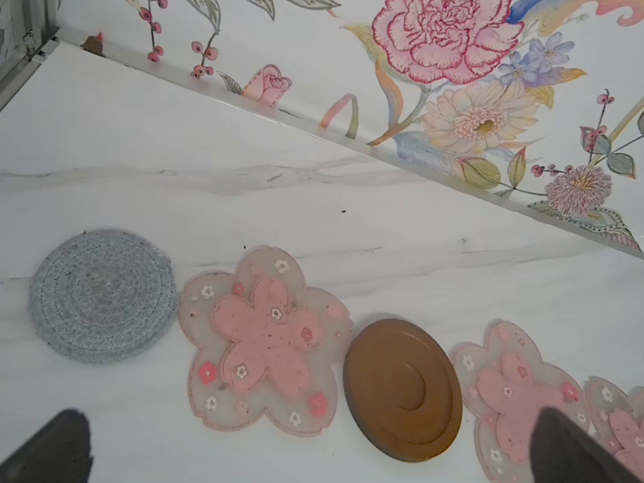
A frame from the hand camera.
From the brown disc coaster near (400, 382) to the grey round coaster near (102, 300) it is 10.1 inches.
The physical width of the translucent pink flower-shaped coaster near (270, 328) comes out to 5.5 inches.
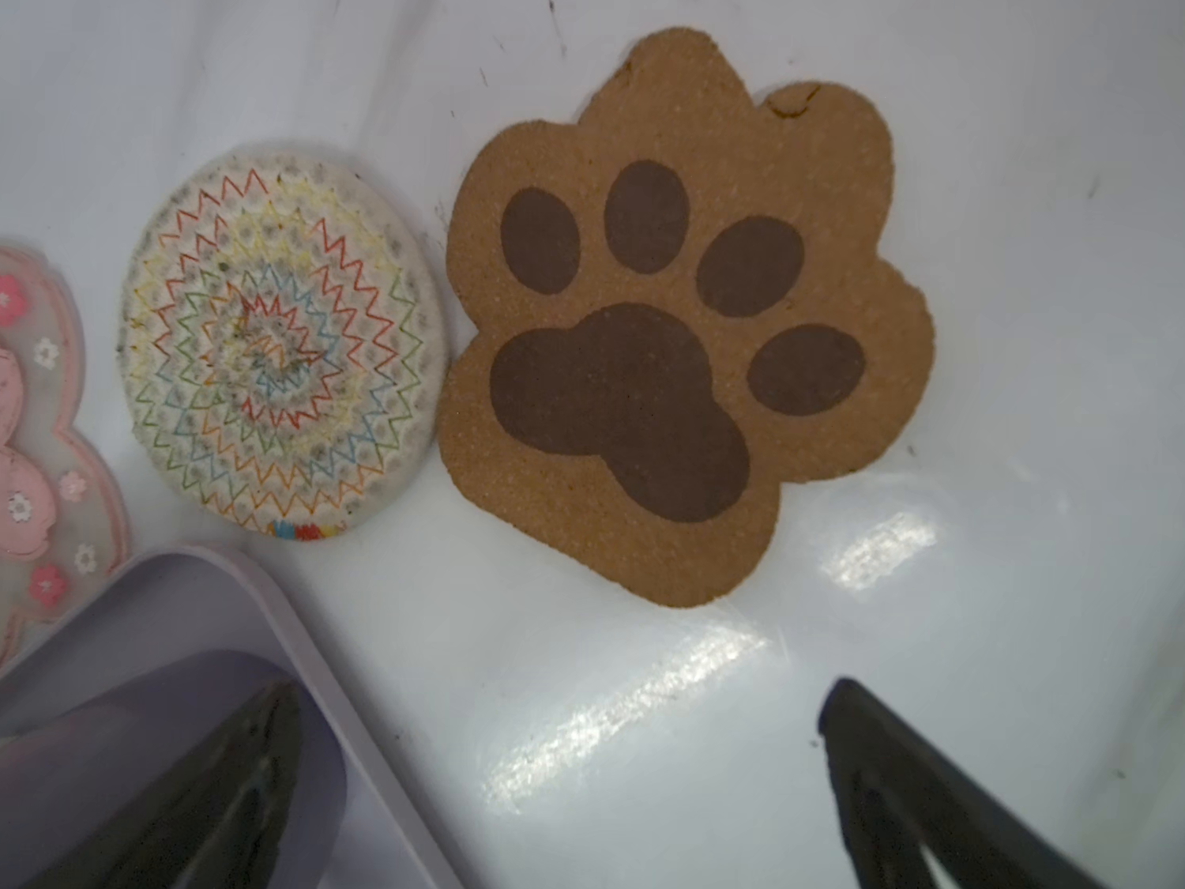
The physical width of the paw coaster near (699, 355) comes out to 4.9 inches.
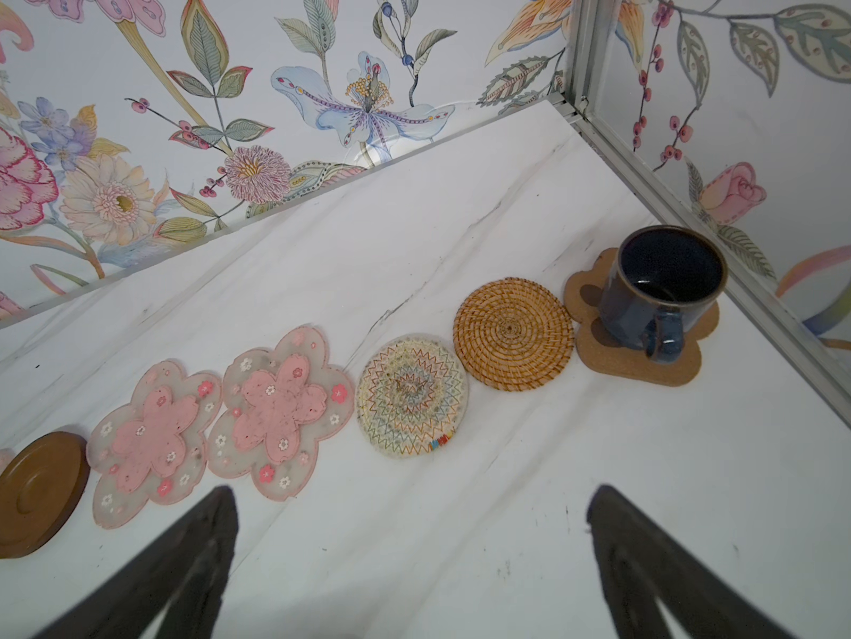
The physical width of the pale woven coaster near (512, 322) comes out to 4.1 inches.
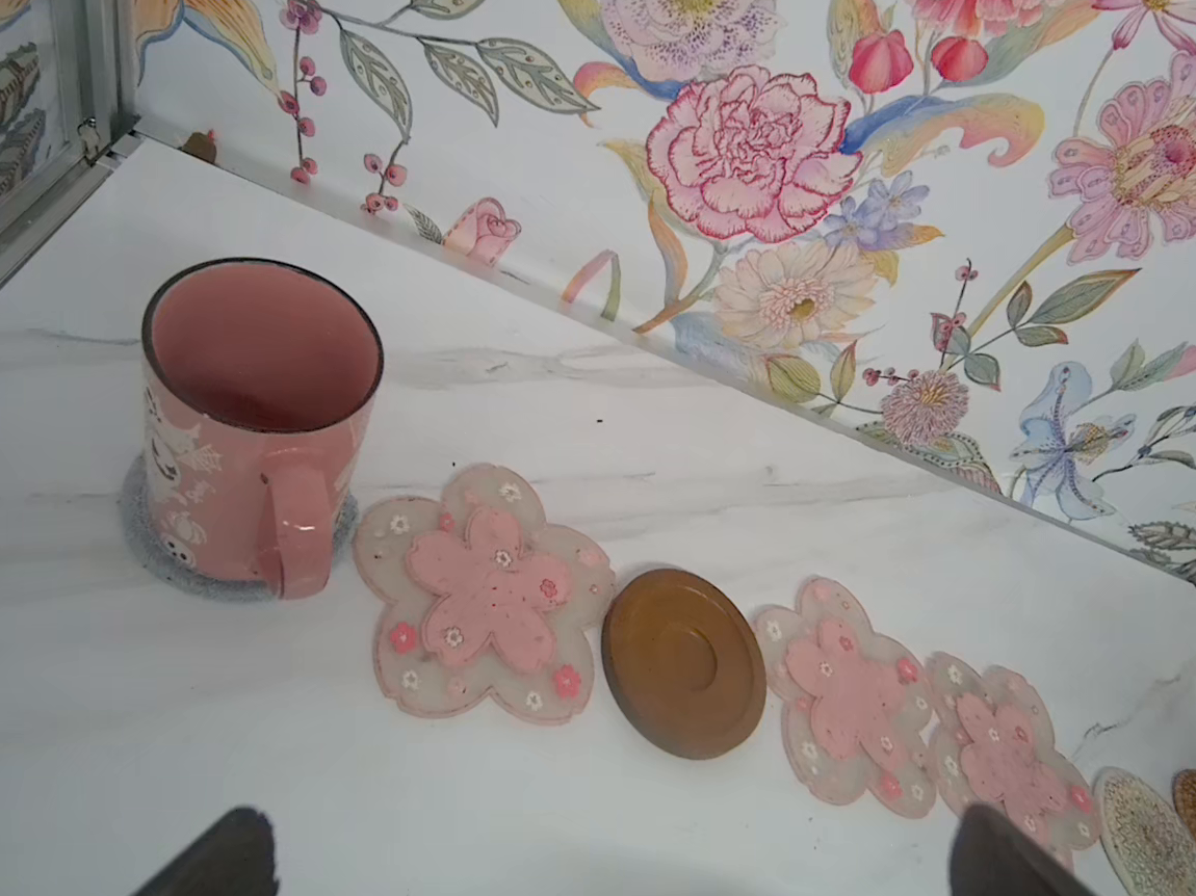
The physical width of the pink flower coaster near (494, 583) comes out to 5.5 inches.
